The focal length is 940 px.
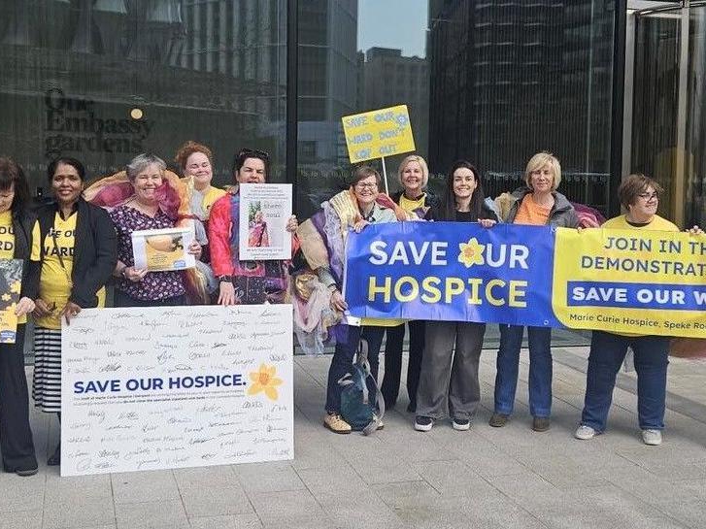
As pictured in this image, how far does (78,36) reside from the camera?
28.1 feet

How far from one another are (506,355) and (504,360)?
0.04 m

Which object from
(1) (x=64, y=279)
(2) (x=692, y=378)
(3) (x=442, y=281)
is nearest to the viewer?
(1) (x=64, y=279)

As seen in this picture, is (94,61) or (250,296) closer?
(250,296)

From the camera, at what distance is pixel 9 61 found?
334 inches

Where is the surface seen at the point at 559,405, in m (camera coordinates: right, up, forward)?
(1.52, -1.04, 6.86)

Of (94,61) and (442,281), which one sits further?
(94,61)

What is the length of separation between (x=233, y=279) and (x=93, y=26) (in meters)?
4.16

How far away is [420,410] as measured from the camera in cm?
606

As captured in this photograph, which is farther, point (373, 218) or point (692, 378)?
point (692, 378)

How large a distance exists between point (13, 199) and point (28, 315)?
66cm

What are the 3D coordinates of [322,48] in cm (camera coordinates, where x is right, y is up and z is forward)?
(-29, 205, 889)

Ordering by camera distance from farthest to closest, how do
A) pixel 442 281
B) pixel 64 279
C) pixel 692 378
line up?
pixel 692 378 > pixel 442 281 > pixel 64 279

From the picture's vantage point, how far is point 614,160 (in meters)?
9.59

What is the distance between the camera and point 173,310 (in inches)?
201

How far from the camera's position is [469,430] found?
6093mm

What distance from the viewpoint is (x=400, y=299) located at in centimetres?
594

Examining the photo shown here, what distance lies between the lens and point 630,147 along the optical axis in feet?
31.3

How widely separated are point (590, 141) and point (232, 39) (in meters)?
3.78

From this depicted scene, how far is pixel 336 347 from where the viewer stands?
6.01m

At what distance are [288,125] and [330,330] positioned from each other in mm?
3412

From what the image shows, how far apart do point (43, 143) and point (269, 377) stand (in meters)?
4.32

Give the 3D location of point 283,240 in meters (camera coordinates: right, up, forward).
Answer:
(-0.41, 0.14, 5.53)
